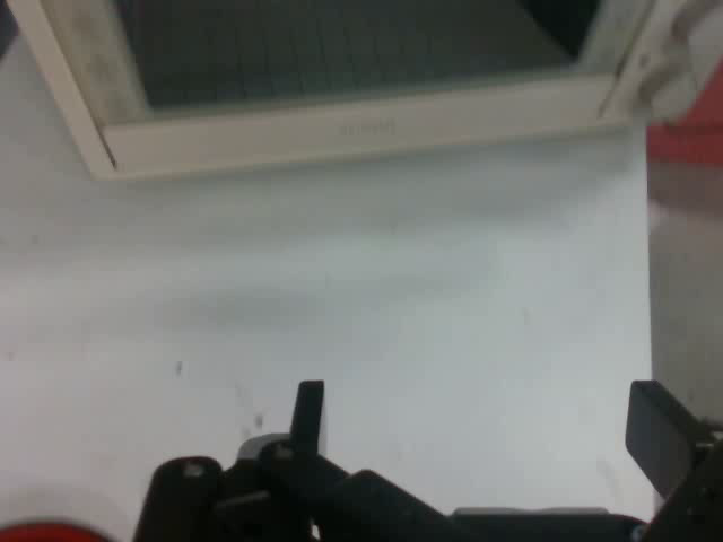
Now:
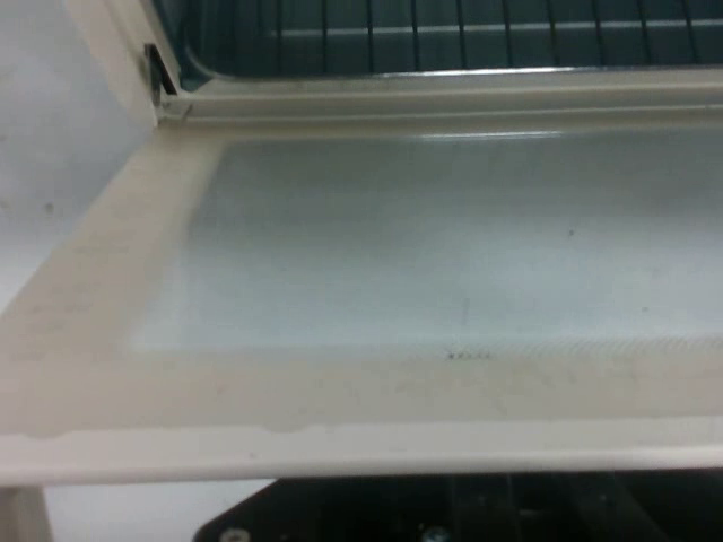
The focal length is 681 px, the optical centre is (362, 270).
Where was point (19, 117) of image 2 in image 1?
[15, 175]
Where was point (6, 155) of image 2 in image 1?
[7, 199]
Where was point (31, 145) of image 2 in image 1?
[25, 191]
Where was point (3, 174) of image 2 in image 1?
[7, 211]
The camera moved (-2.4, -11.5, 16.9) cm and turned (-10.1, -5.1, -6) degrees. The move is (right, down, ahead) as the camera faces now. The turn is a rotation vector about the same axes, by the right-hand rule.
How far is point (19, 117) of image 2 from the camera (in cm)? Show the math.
Match in image 1: (15, 175)
Lens distortion: small
With the camera's turn undone = (15, 175) rotated by (10.1, 5.1, 6) degrees = (93, 21)
Disparity in y = 21 - 117 = -96 px
Pixels from centre = 21 - 270 = -249 px
Depth = (focal length * move down - pixels from centre * move ahead) / disparity = (681 * (-11.5) - (-249) * 16.9) / (-96) = (-7831.5 - (-4208.1)) / (-96) = -3623.4 / (-96) = 37.7 cm
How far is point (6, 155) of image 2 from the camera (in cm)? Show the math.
Match in image 1: (7, 199)
Lens distortion: small
With the camera's turn undone = (7, 199) rotated by (10.1, 5.1, 6) degrees = (84, 46)
Disparity in y = 46 - 155 = -109 px
Pixels from centre = 46 - 270 = -224 px
Depth = (focal length * move down - pixels from centre * move ahead) / disparity = (681 * (-11.5) - (-224) * 16.9) / (-109) = (-7831.5 - (-3785.6)) / (-109) = -4045.9 / (-109) = 37.1 cm
